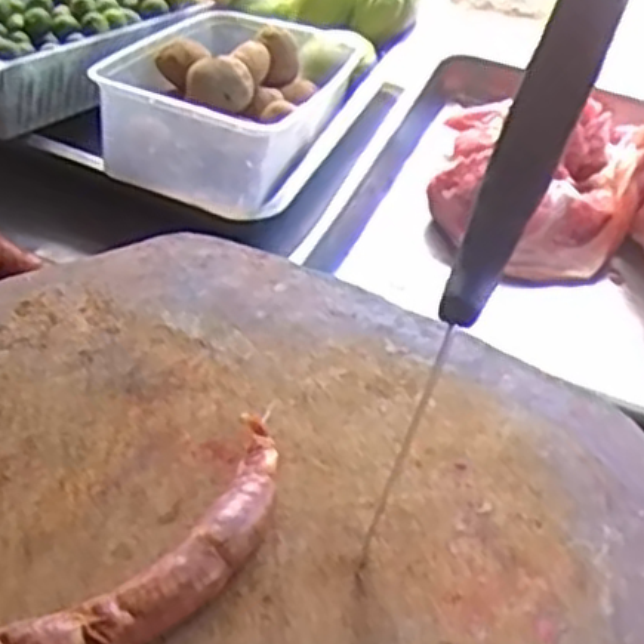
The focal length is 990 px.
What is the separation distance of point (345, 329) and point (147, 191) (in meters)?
0.25

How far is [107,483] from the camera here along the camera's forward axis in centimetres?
50.4

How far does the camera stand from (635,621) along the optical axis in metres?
0.48

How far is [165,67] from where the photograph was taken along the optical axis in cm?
78.1

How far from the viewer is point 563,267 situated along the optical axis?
0.78 meters

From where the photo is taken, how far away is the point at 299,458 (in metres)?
0.53

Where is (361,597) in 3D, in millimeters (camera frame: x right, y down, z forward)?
(19, 130, 472)

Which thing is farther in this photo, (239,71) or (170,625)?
(239,71)

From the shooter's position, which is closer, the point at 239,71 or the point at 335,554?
the point at 335,554

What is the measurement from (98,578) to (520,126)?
29.3 centimetres

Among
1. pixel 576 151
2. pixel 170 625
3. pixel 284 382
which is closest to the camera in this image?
pixel 170 625

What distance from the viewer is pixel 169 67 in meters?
0.79

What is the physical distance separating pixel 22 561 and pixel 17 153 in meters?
0.42

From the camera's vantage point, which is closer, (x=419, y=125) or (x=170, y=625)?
(x=170, y=625)

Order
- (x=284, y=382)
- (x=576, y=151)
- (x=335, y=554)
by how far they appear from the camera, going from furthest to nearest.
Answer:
(x=576, y=151) > (x=284, y=382) > (x=335, y=554)

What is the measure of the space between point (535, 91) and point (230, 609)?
278 mm

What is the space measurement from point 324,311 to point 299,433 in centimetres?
9.2

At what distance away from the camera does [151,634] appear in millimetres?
434

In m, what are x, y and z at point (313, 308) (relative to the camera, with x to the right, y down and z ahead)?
(-0.006, -0.008, 0.604)

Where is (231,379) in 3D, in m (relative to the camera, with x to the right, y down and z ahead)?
(-0.052, 0.033, 0.563)

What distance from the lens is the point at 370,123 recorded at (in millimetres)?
856

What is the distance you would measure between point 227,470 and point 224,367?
7.1 cm

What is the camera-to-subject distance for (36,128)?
2.569ft
